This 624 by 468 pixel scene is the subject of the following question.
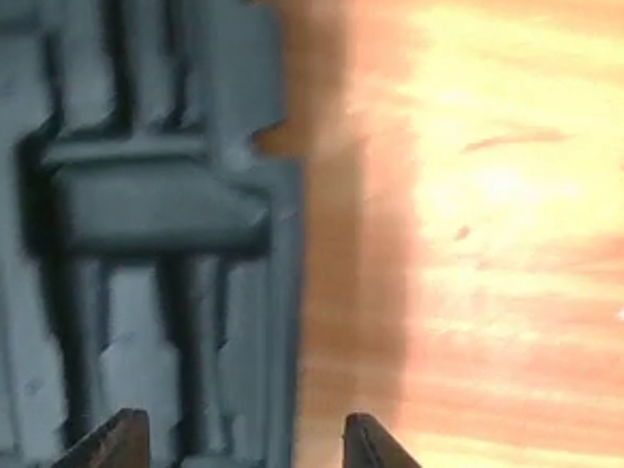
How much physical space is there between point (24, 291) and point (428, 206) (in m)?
0.104

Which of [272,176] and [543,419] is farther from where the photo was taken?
[543,419]

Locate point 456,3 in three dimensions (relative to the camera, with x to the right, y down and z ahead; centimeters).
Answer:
(3.6, -5.7, 21.4)

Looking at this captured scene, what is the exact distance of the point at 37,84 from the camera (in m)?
0.199

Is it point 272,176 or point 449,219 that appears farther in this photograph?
point 449,219

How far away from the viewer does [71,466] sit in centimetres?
11.2

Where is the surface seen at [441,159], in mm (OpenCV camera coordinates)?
(33, -19, 219)

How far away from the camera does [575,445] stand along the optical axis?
0.734 feet

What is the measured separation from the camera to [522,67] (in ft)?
0.705

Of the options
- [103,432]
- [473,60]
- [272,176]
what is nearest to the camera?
[103,432]

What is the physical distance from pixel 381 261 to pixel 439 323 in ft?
0.075

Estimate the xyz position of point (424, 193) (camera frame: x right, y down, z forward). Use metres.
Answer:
(0.029, -0.010, 0.220)

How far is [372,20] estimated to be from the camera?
0.216m

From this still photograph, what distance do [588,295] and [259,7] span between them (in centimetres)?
11.1

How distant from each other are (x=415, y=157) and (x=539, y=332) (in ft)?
0.186

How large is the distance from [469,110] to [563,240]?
1.63 inches

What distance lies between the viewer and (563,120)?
0.216 metres

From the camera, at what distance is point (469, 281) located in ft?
0.726

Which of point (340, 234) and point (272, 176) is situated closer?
point (272, 176)

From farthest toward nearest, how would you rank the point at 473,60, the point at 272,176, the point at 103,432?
the point at 473,60, the point at 272,176, the point at 103,432

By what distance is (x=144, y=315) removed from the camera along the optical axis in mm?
202

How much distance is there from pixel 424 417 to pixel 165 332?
7.6cm

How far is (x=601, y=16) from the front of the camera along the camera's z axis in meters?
0.212
